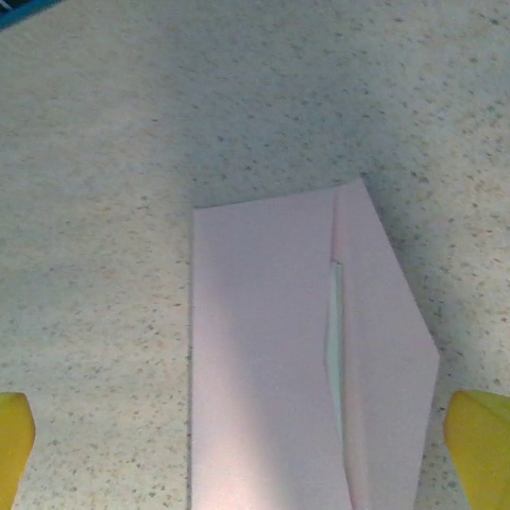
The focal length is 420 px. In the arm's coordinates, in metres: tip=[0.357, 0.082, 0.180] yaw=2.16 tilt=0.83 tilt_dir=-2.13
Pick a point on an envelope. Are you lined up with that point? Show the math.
Envelope: at (261, 360)
Spot straight below the gripper: (356, 390)
Error right in the image ≈ -0.058 m
Error up in the image ≈ 0.019 m
Image right, in the arm's axes = (cos(yaw), sin(yaw)) = (cos(2.16), sin(2.16)) = (-0.556, 0.831)
Image up, in the arm's axes = (-sin(yaw), cos(yaw)) = (-0.831, -0.556)
Move = error right × image right + error up × image up = -0.058 × (-0.556, 0.831) + 0.019 × (-0.831, -0.556) = (0.016, -0.059) m
Target = tip + move = (0.357, 0.082) + (0.016, -0.059) = (0.373, 0.023) m
Distance to move = √(0.016² + (-0.059)²) = 0.061 m
Lined up (within 0.02 m)? 0.061 ≥ 0.02, so no
